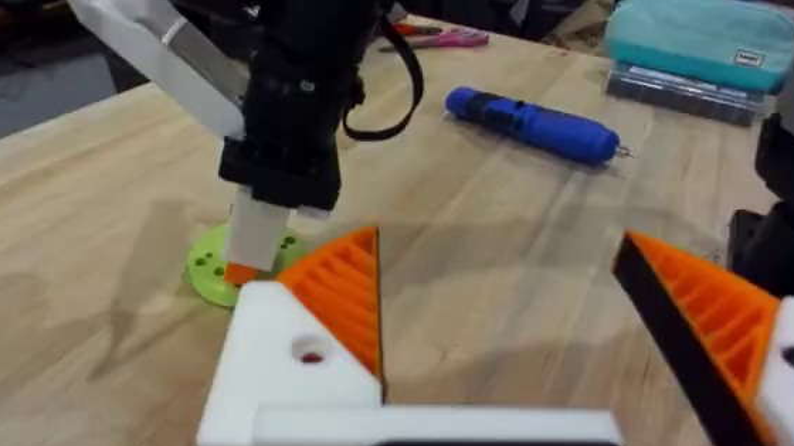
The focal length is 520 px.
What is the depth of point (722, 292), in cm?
13.6
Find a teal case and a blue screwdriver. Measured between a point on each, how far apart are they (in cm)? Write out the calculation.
Teal case: pixel (715, 38), depth: about 68.9 cm
Blue screwdriver: pixel (563, 133), depth: about 56.7 cm
Gap in the image plane: about 28.8 cm
Depth gap = 68.9 - 56.7 = 12.2 cm
Straight-line distance = sqrt(gap in the image plane^2 + depth gap^2) = sqrt(28.8^2 + 12.2^2) = 31.3 cm
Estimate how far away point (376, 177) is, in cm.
53.7
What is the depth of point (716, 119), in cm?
69.4
